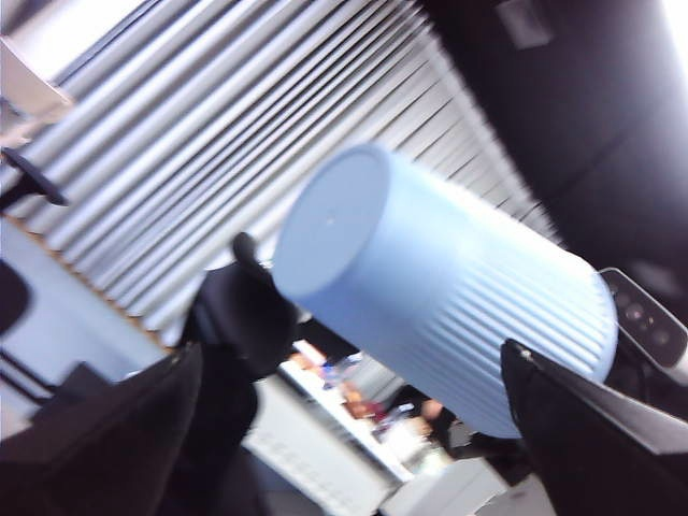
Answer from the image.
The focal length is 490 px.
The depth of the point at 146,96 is 2.857 metres.
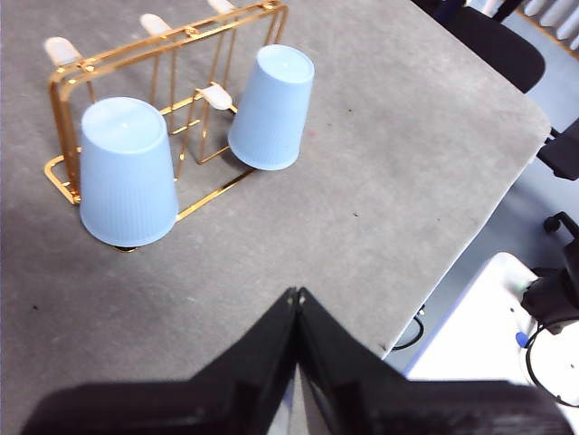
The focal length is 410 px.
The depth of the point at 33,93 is 0.459 metres.
